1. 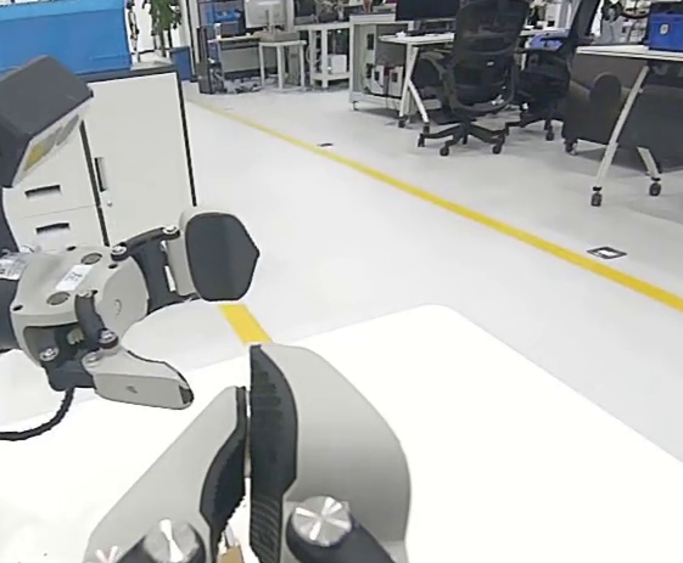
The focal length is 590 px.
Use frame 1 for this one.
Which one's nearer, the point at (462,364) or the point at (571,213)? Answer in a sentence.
Of the two, the point at (462,364) and the point at (571,213), the one nearest the camera is the point at (462,364).
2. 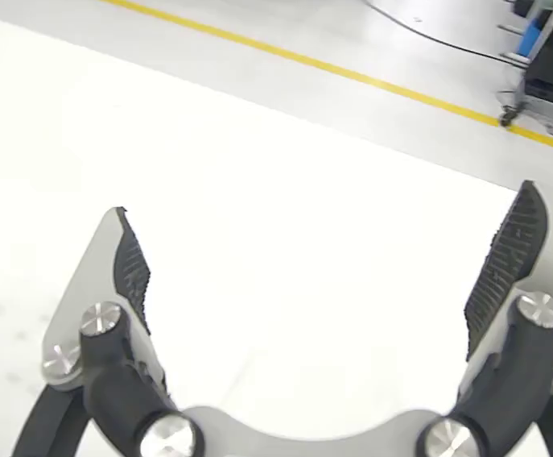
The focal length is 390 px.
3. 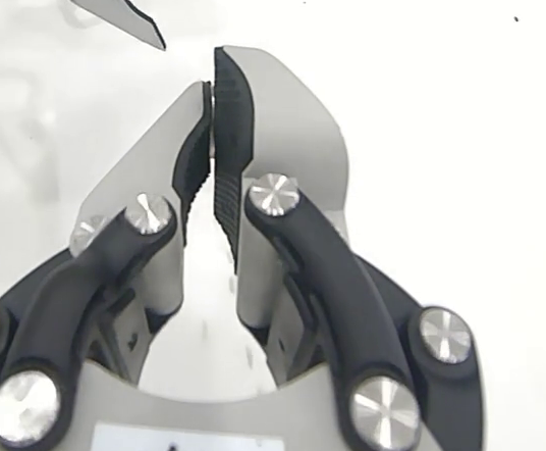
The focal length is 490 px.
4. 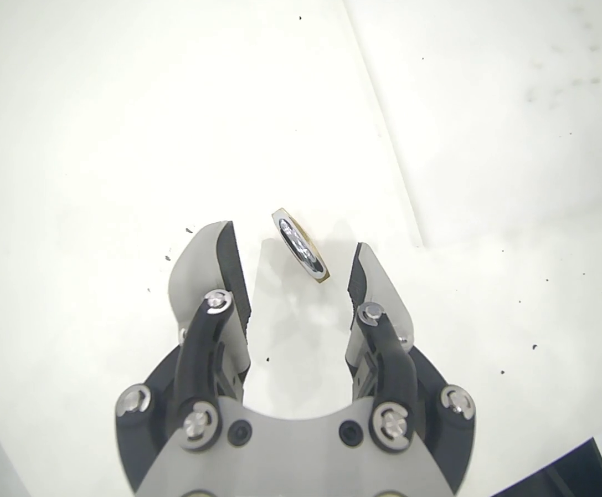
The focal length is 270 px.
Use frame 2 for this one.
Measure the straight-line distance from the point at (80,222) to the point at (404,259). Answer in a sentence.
The actual distance between the point at (80,222) and the point at (404,259) is close to 1ft.
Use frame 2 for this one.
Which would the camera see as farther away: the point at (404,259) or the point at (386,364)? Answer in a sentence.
Between the point at (386,364) and the point at (404,259), the one that lies farther from the camera is the point at (404,259).
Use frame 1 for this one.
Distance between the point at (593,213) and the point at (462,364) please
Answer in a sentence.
The estimated distance from the point at (462,364) to the point at (593,213) is 10ft.
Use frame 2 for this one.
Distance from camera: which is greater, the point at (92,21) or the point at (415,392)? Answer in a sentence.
In terms of distance to the camera, between the point at (92,21) and the point at (415,392) the larger belongs to the point at (92,21).
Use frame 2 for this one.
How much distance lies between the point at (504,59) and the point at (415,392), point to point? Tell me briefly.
Straight-line distance, the point at (504,59) to the point at (415,392): 10ft.
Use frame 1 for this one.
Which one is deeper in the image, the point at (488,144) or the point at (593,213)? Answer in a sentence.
Of the pair the point at (593,213) and the point at (488,144), the one farther out is the point at (488,144).
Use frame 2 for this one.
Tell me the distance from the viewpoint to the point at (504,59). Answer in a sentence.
The point at (504,59) has a depth from the camera of 8ft.
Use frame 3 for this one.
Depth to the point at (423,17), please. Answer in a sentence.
By my estimate, the point at (423,17) is 1ft from the camera.
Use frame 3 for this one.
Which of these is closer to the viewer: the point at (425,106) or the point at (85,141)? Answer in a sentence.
The point at (425,106) and the point at (85,141) differ in depth, and the closer of them is the point at (85,141).
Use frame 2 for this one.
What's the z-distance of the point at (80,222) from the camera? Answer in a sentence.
The camera is separated from the point at (80,222) by 1ft.
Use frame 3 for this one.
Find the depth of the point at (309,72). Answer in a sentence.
The point at (309,72) lies at roughly 1ft from the camera.
